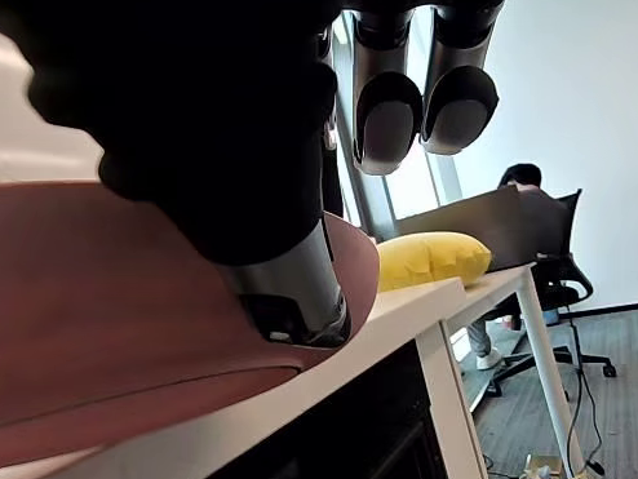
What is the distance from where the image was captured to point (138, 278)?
7.2cm

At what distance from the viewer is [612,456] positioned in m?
1.045

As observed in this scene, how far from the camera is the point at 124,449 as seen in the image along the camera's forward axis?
12.5cm

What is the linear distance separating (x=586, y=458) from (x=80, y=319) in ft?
4.566

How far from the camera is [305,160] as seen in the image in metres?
0.052

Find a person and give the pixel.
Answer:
(522, 177)

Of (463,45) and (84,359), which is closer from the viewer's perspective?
(84,359)

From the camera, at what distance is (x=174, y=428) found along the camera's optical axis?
0.462 feet

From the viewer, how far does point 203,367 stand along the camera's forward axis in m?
0.087

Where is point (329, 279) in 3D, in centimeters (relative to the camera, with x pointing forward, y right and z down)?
(7.0, 0.2, 0.7)

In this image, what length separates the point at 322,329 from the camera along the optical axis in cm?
7.4

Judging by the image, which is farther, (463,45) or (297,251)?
(463,45)

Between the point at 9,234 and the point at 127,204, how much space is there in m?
0.033

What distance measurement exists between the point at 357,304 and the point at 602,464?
1.344 meters

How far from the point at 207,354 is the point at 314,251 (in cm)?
4.1

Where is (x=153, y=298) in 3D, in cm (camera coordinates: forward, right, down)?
(7.5, -3.1, 1.1)

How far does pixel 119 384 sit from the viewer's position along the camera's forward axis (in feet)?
0.270
